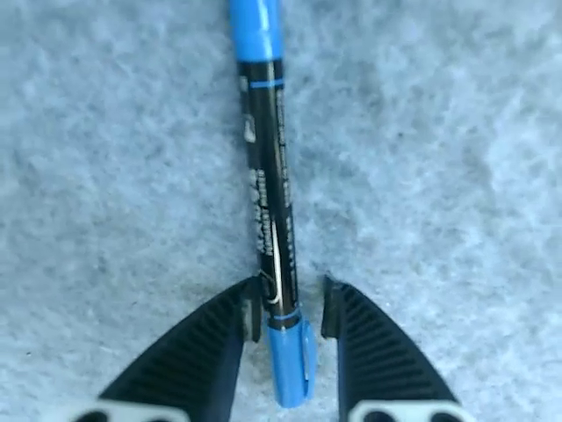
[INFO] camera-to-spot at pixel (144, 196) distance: 11 cm
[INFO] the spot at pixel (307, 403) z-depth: 16 cm
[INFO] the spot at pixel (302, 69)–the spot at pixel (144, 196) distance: 6 cm
